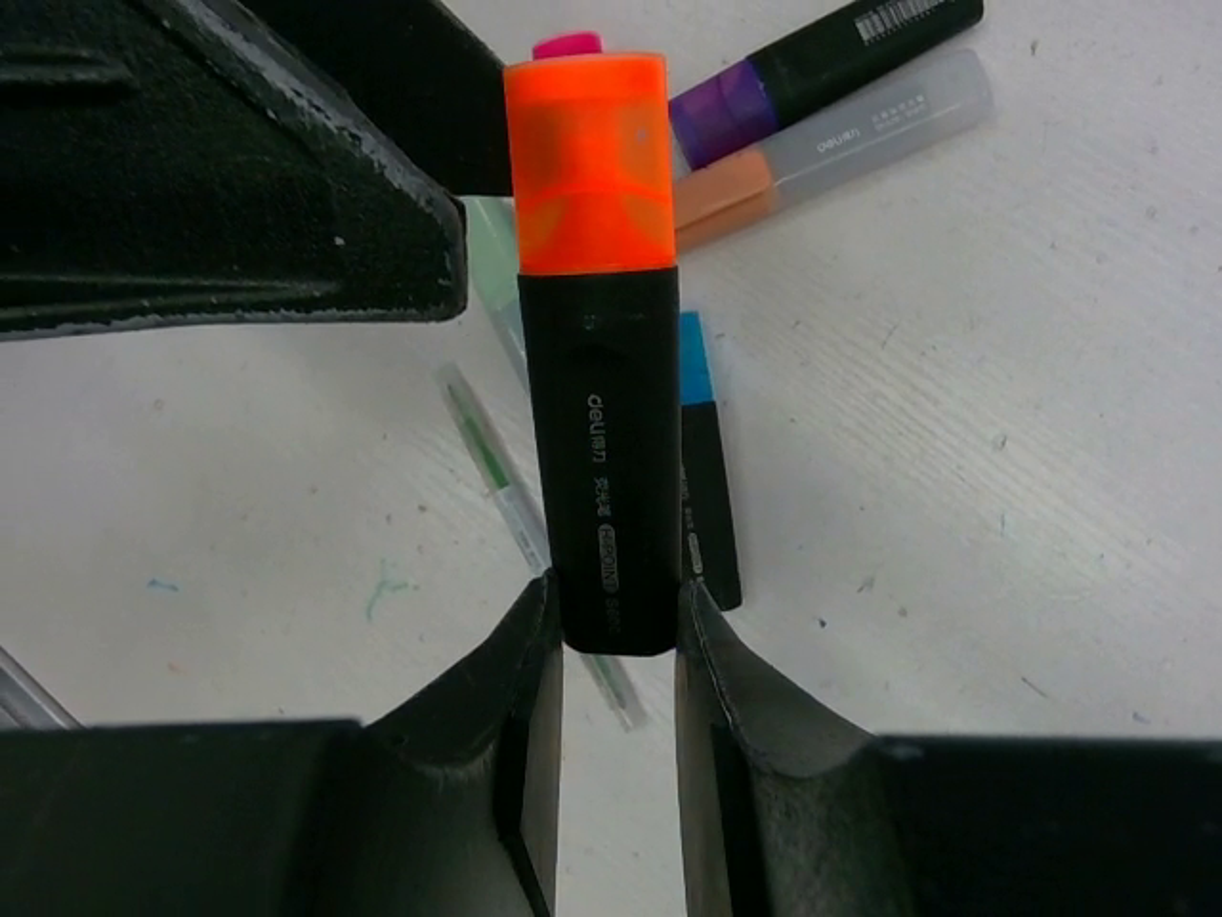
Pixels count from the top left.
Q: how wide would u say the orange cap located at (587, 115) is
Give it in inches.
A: 1.0 in
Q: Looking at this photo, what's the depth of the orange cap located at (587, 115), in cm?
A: 11.3 cm
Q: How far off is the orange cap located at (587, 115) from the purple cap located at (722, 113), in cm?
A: 15.8 cm
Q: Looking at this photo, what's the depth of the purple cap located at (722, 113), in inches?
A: 9.9 in
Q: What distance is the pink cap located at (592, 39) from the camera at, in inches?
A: 10.3 in
